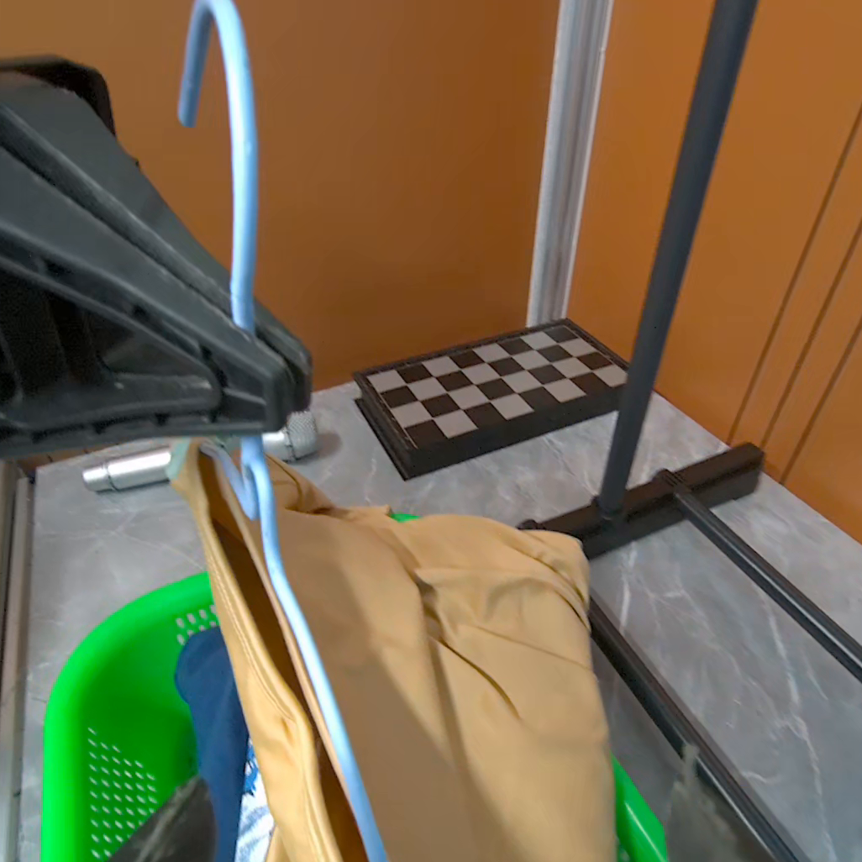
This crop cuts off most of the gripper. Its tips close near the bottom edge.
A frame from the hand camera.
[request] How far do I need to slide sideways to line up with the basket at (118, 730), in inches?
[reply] 7.8 inches left, approximately.
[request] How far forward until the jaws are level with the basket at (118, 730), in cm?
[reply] The basket at (118, 730): 18.1 centimetres.
